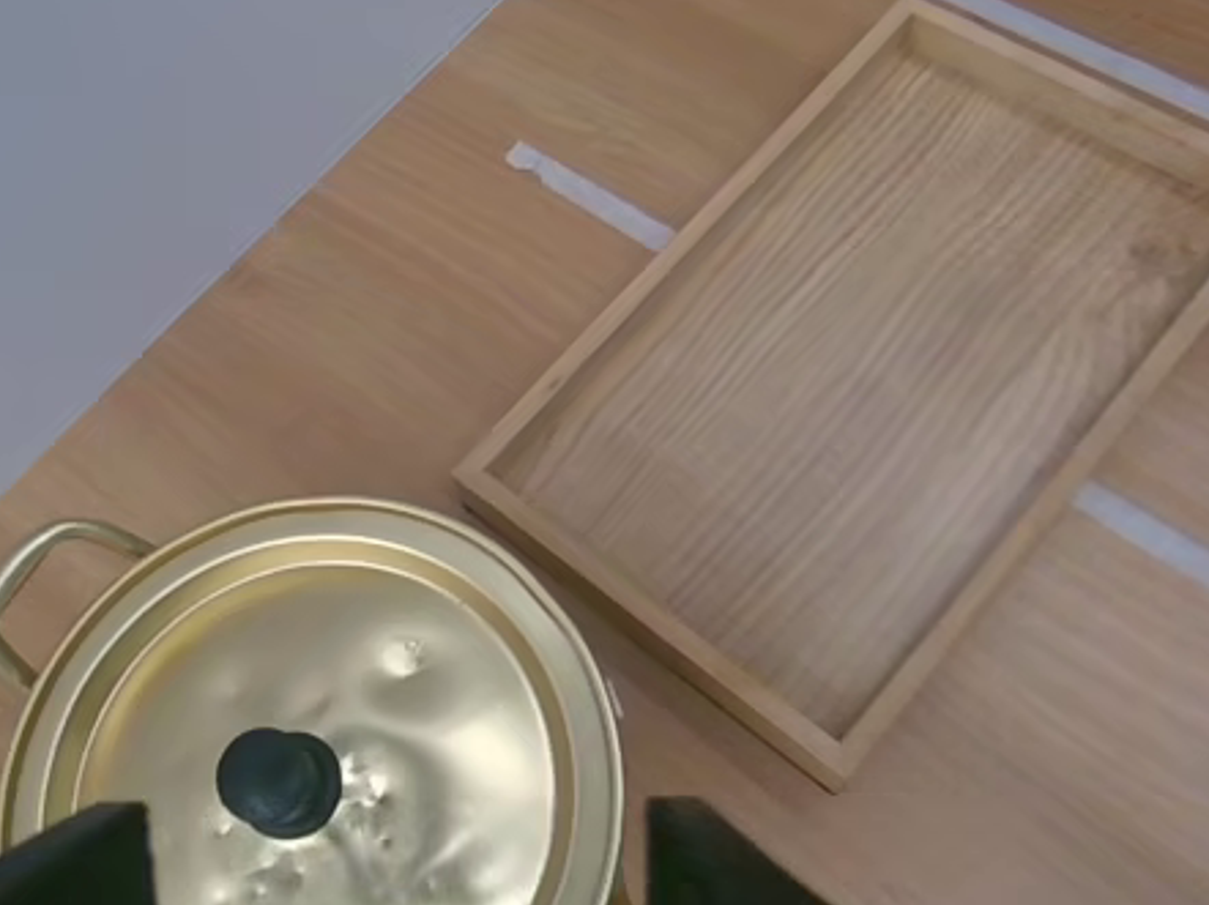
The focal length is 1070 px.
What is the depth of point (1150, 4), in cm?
41.5
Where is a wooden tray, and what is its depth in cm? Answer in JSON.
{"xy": [824, 425], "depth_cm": 36.5}
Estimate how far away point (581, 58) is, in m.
0.446
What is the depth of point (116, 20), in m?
0.409
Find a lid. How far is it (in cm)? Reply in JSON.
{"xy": [356, 720], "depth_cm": 28.5}
